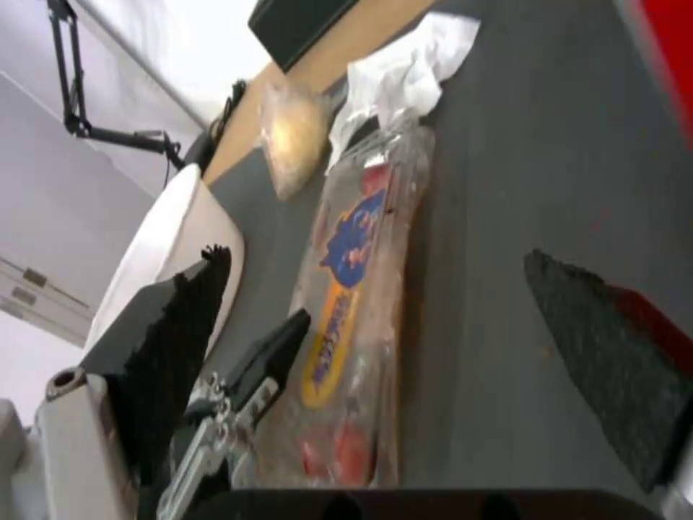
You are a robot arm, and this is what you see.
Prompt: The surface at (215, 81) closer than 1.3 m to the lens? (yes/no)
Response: Yes.

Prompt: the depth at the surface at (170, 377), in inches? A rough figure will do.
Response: 3

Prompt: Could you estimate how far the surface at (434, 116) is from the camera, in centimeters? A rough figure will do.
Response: 31

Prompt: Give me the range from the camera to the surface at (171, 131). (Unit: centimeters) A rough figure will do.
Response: 104

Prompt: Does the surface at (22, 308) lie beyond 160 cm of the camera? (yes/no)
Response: No.

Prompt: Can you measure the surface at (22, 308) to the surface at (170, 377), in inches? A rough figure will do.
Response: 44

